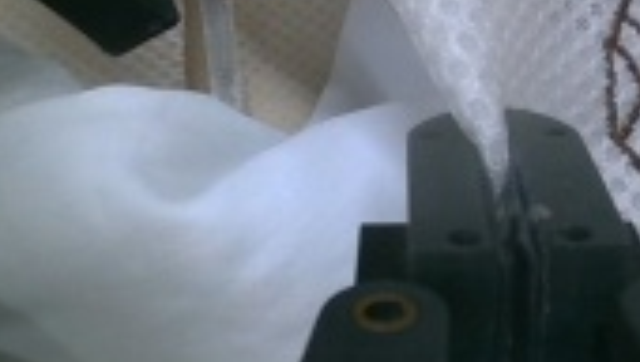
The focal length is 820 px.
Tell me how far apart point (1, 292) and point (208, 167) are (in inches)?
1.73

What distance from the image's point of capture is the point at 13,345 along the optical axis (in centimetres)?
15.7

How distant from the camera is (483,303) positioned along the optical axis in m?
0.08

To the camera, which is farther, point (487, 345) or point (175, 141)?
point (175, 141)

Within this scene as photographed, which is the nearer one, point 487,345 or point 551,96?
point 487,345

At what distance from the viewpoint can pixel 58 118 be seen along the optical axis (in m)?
0.15

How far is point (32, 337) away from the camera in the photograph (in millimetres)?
156

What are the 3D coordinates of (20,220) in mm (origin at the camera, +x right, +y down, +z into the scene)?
(-52, 7, 153)

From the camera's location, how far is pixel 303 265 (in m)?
0.14

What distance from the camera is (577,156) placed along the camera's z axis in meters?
0.09

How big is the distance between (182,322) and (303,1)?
0.10 m

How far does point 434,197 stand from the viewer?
89mm

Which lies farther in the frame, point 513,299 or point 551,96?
point 551,96

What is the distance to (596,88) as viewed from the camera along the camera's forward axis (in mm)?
148

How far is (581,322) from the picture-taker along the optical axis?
0.08 m

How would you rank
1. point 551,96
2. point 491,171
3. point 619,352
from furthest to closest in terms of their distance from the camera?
point 551,96
point 491,171
point 619,352

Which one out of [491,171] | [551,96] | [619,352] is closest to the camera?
[619,352]

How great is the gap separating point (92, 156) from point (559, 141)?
0.08 metres

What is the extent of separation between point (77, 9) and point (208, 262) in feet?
0.28

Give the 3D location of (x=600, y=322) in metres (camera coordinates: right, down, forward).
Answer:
(0.027, 0.014, 0.077)

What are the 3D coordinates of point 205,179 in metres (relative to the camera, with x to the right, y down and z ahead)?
(-0.020, -0.001, 0.148)
